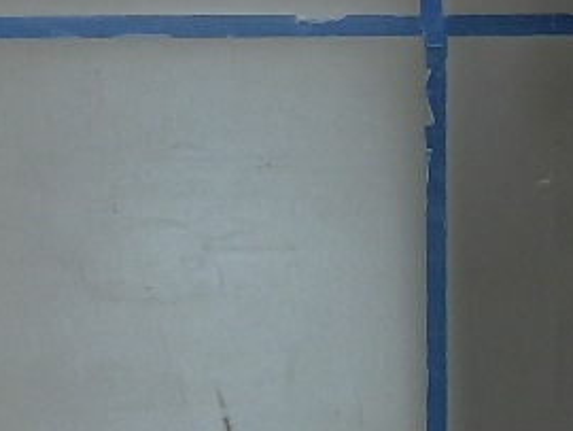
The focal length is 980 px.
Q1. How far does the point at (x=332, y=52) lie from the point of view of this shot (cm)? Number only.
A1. 45.3

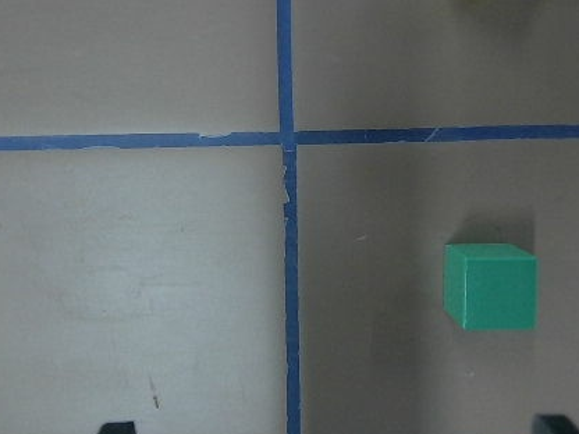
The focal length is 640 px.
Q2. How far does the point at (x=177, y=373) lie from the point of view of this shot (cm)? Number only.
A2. 48.3

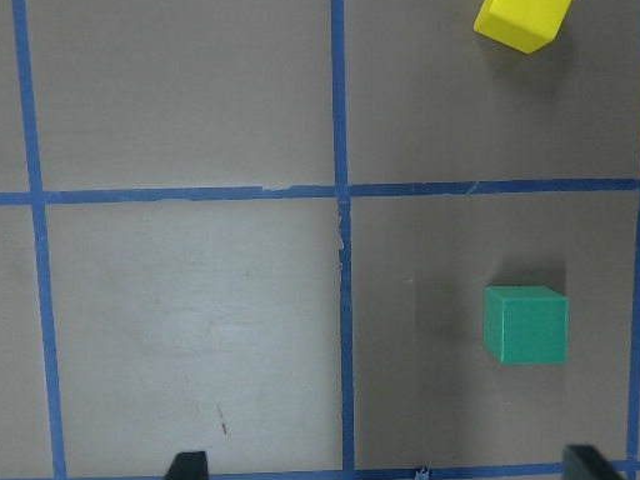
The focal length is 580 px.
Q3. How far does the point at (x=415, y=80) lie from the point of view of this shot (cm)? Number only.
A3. 44.6

